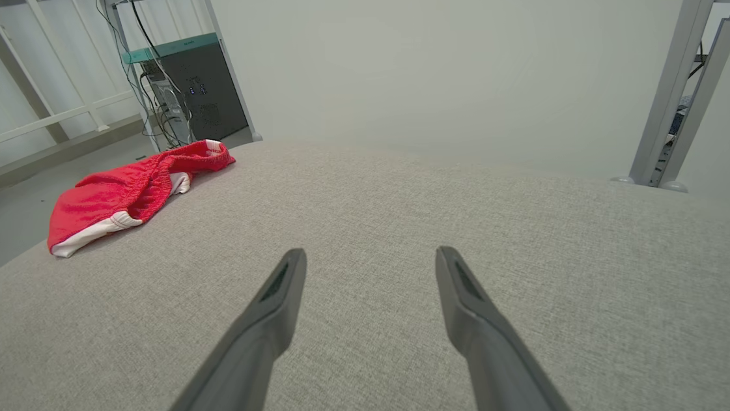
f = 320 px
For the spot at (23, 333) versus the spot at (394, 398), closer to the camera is the spot at (394, 398).
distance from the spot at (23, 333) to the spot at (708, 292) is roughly 482 mm
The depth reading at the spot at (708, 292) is 171 mm.
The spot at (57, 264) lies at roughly 320 mm from the camera.
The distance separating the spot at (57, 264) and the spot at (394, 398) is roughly 374 mm.
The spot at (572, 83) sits 509 mm from the camera.
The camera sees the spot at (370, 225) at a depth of 273 mm.
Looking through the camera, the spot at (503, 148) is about 619 mm away.
